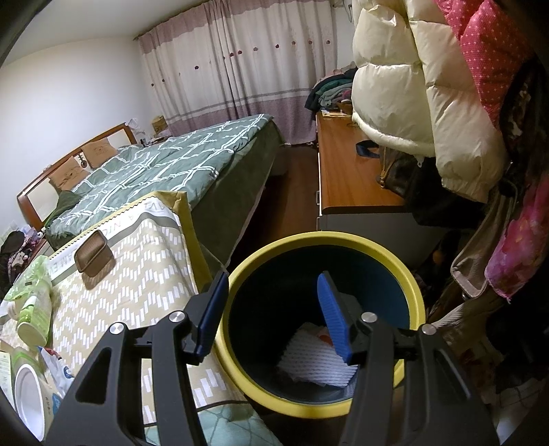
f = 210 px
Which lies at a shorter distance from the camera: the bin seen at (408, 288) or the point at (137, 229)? the bin seen at (408, 288)
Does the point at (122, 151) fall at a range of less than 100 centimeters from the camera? no
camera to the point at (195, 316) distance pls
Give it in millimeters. about 76 millimeters
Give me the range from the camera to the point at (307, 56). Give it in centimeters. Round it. about 202 centimeters
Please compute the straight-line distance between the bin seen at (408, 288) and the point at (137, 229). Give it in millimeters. about 387 millimeters
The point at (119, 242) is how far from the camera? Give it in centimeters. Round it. about 28 centimeters
